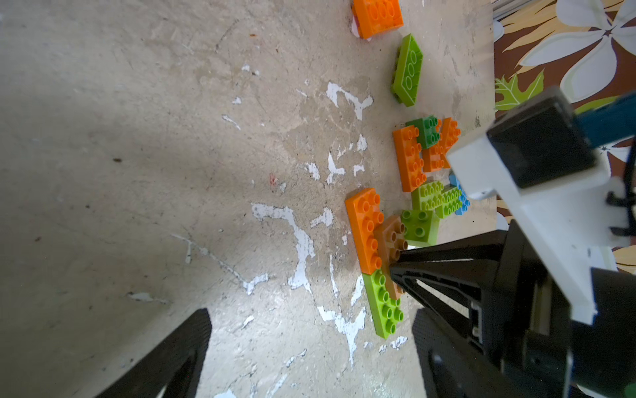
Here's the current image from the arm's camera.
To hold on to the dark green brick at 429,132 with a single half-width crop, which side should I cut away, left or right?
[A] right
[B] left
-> B
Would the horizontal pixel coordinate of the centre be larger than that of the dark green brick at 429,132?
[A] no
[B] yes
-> A
